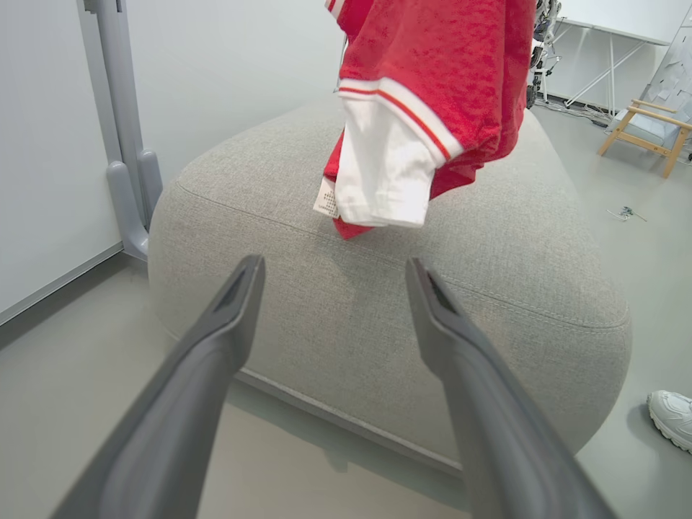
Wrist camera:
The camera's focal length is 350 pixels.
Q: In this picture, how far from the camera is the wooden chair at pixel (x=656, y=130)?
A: 207.0cm
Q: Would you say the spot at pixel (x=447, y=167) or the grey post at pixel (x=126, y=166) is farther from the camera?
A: the grey post at pixel (x=126, y=166)
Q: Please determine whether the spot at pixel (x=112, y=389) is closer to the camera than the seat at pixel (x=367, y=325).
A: no
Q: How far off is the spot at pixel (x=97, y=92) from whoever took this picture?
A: 50.4cm
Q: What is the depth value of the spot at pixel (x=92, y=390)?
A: 49.5cm
